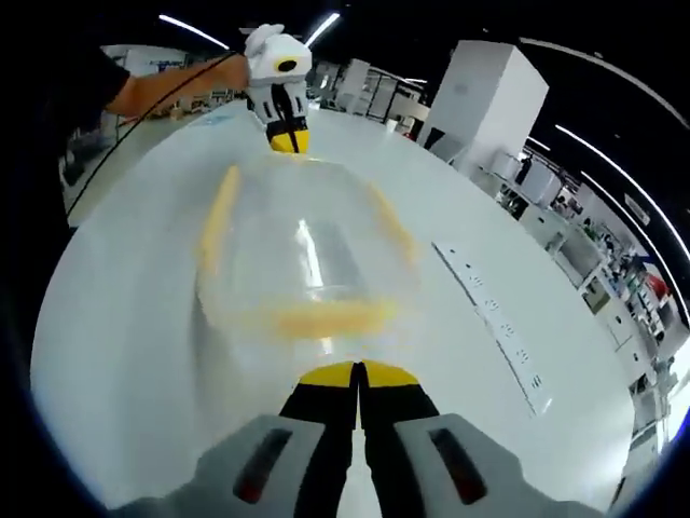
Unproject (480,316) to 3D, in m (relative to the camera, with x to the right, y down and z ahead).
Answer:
(0.154, 0.067, 0.250)

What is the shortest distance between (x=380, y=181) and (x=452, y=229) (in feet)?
0.611

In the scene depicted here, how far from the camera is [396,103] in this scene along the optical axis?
15.734 feet

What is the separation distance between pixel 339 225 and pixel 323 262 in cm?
8.0

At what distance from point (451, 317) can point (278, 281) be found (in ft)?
0.612

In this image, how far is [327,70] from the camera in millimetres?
4632

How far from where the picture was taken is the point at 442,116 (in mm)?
2579

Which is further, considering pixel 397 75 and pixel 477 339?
pixel 397 75

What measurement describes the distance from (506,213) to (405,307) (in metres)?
0.777

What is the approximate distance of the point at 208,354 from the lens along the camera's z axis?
13.1 centimetres

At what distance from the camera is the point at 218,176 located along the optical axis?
1.008 ft

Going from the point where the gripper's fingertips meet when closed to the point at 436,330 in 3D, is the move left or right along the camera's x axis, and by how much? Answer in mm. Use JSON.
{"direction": "right", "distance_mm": 69}

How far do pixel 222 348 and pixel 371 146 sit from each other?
79.6cm

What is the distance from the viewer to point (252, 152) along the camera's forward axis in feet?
1.373

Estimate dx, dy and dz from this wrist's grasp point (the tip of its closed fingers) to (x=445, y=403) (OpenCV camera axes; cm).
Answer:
(6.4, 6.4, 3.0)

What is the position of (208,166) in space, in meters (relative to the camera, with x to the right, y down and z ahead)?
(-0.272, -0.178, 0.325)

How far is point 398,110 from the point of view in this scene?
4851mm

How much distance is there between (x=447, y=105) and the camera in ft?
8.061

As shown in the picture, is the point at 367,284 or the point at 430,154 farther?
the point at 430,154

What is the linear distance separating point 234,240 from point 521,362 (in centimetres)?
37.0

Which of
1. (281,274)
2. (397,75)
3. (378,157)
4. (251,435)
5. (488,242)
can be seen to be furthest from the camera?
(397,75)

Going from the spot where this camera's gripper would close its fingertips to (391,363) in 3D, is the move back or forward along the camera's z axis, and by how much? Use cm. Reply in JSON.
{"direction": "forward", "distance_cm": 4.8}

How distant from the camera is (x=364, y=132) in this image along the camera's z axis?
979mm

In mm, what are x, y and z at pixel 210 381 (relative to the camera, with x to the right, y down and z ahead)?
(-101, 82, 118)

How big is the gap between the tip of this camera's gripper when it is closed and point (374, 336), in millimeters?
64

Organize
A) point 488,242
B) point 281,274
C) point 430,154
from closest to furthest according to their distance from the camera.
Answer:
point 281,274 < point 488,242 < point 430,154

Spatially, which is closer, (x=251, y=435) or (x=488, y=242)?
(x=251, y=435)
